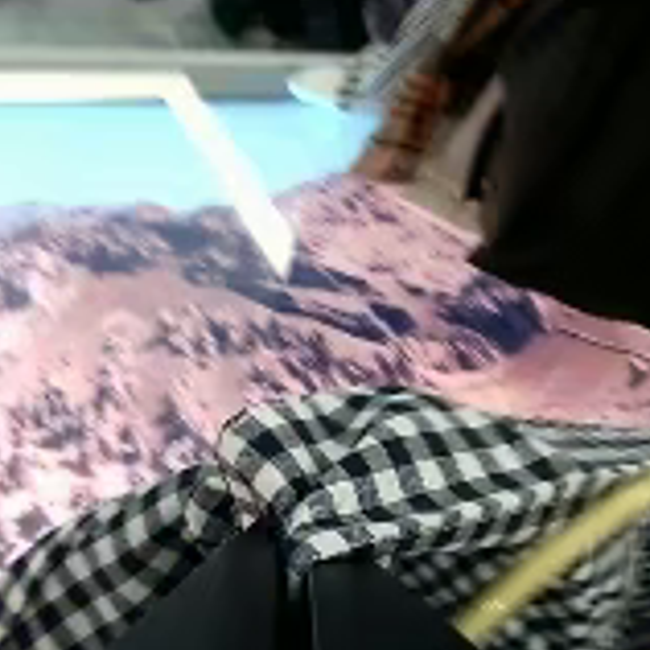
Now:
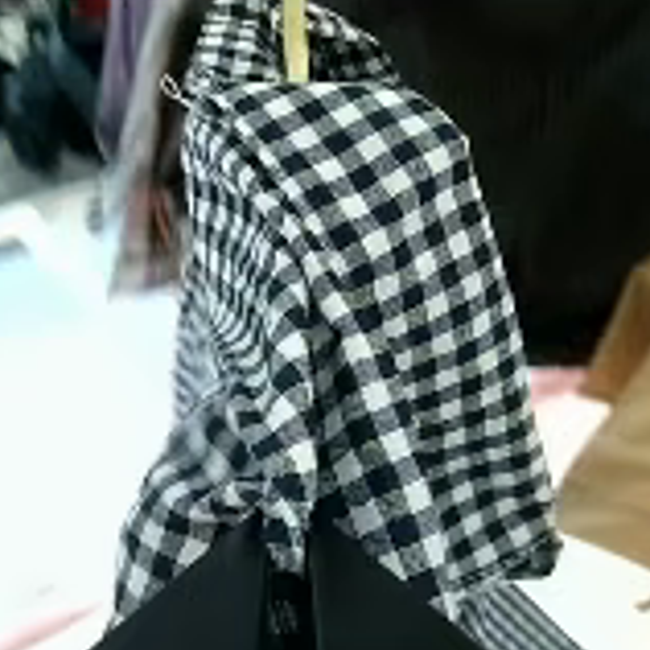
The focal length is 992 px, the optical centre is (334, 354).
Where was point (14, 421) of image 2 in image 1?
[272, 250]
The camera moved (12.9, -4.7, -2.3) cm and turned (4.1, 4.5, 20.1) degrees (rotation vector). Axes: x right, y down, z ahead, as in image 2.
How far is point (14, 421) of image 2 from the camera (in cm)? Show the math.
Same point in image 1: (272, 250)
Lens distortion: small
With the camera's turn undone = (272, 250) rotated by (-4.1, -4.5, -20.1) degrees = (175, 361)
Parallax in x = 175 − 14 = 161 px
Pixels from centre = 175 − 334 = -159 px
Depth = (focal length × move right − pixels from centre × move ahead) ÷ parallax = (992 × 12.9 − (-159) × (-2.3)) ÷ 161 = (12796.8 − 365.7) ÷ 161 = 12431.1 ÷ 161 = 77.2 cm
